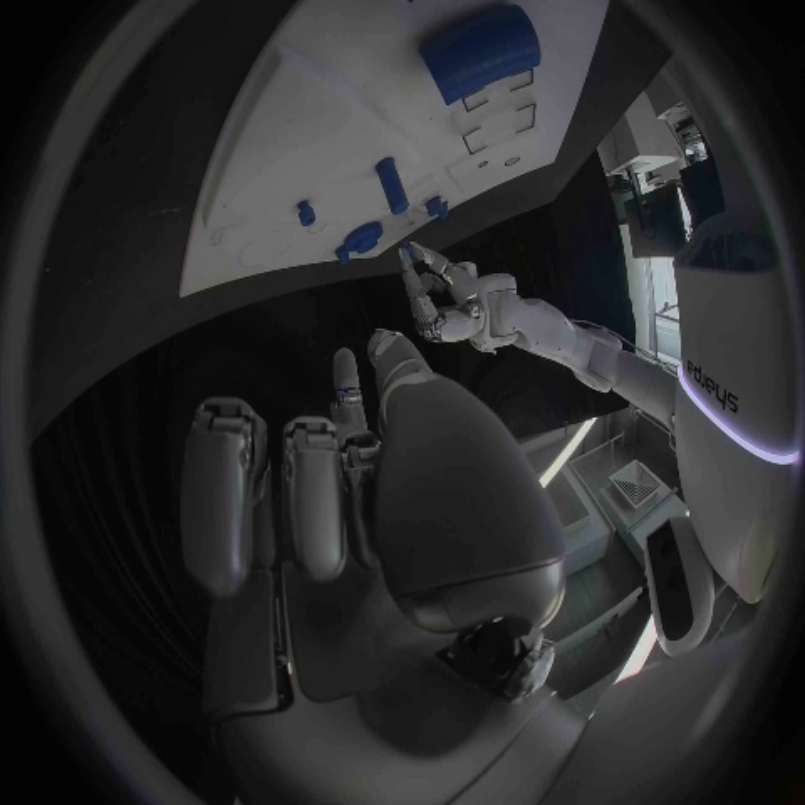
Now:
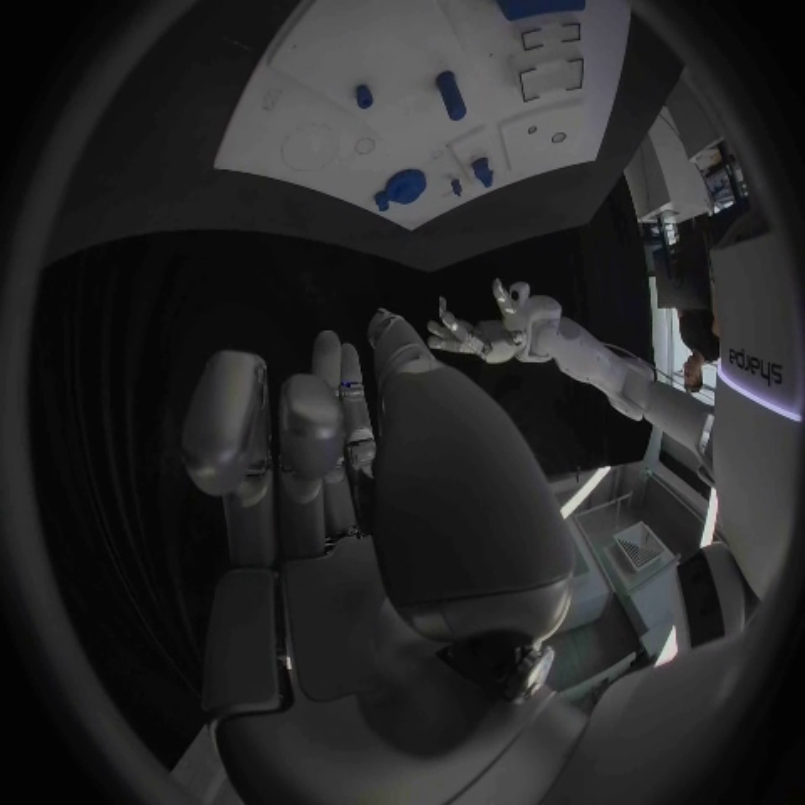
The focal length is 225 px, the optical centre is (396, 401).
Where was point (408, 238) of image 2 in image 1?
[375, 262]
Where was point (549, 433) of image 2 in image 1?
[534, 395]
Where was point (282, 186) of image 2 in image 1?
[247, 279]
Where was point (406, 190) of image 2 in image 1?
[364, 242]
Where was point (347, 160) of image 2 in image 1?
[303, 241]
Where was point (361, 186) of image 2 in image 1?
[320, 251]
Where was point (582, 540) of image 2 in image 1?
[580, 485]
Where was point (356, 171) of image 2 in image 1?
[313, 244]
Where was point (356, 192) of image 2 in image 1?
[316, 255]
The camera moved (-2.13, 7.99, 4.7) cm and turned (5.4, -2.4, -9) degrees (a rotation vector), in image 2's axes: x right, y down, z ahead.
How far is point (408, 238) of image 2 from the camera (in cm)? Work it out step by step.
In image 1: (375, 262)
Lens distortion: too large to triangulate
Estimated depth ~ 46.9 cm
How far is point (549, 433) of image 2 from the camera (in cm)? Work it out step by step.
In image 1: (534, 395)
Lens distortion: too large to triangulate
Estimated depth ~ 126.9 cm
